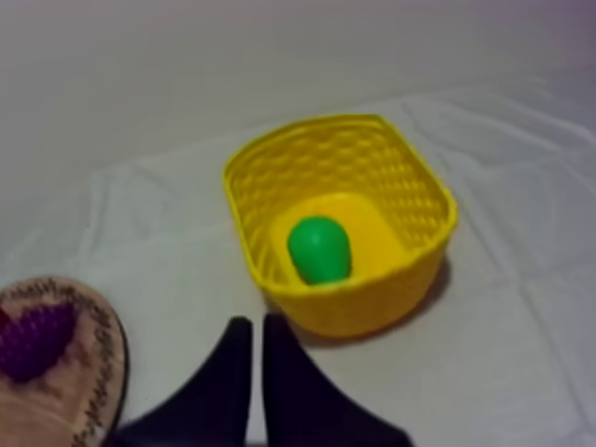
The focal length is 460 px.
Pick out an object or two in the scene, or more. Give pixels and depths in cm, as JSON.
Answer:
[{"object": "pear", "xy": [321, 250], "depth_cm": 41.5}, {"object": "yellow basket", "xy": [361, 303], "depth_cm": 35.0}]

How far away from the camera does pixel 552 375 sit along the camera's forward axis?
34.6cm

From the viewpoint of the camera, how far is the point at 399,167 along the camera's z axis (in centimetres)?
46.2

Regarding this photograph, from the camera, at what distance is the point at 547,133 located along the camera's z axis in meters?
0.571

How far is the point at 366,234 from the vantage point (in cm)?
49.2

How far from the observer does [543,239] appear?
450 millimetres

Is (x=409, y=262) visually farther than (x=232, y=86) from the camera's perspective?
No

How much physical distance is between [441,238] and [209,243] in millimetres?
274

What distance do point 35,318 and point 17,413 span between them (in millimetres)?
105

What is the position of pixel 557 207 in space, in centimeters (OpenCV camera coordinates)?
(30.2, -1.9, 47.8)

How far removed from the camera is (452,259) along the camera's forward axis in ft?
1.485

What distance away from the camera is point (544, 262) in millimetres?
430

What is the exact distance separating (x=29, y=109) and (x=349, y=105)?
474mm

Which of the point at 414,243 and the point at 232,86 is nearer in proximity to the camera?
the point at 414,243

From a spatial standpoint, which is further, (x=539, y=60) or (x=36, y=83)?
(x=539, y=60)

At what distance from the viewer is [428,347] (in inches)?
15.34

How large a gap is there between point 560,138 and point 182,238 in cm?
52.0

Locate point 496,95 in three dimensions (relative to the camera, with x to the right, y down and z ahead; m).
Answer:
(0.308, -0.197, 0.650)
